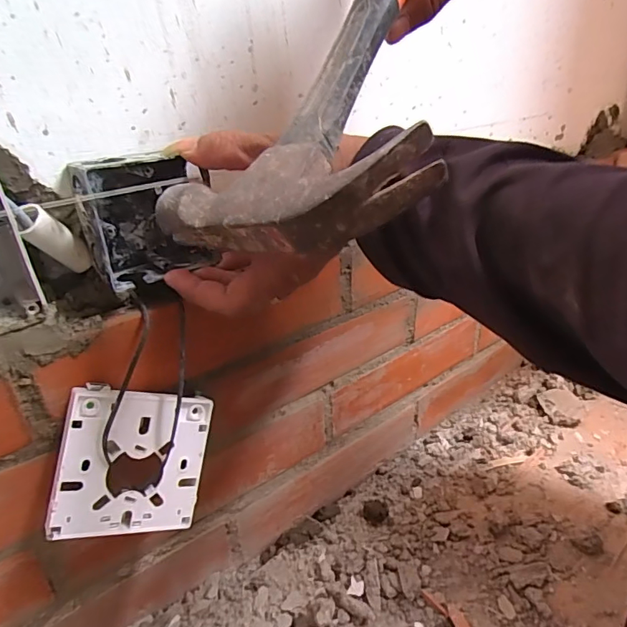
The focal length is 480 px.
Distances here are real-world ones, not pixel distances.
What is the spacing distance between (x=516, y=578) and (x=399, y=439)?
0.180 metres

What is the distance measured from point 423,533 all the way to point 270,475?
16.0 centimetres

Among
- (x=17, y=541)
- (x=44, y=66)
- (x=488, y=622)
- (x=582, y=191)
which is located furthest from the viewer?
(x=488, y=622)

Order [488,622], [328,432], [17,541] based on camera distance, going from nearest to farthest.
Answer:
[17,541], [488,622], [328,432]

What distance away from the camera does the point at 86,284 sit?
311mm

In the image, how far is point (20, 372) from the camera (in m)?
0.269

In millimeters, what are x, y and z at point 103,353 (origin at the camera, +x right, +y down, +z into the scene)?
(-130, 25, 295)

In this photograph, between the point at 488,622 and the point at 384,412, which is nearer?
the point at 488,622

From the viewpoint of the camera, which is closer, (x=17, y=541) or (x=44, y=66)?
(x=44, y=66)

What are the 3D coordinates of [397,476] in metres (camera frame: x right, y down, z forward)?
(0.093, 0.180, 0.526)

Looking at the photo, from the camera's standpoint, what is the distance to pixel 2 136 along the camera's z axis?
0.851 feet

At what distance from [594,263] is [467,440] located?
0.414 m

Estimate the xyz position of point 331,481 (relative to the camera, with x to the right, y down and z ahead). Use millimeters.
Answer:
(19, 173, 491)

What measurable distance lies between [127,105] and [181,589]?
38.3cm

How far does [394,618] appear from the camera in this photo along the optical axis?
0.393 metres

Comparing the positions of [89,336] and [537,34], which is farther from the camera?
[537,34]

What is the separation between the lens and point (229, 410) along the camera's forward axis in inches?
14.87

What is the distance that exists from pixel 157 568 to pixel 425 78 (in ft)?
1.590

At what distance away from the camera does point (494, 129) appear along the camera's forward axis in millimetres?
528

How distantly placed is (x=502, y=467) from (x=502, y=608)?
0.535 feet

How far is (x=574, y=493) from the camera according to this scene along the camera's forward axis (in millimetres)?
501

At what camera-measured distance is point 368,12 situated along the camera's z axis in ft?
0.759

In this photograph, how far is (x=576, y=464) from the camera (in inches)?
20.84
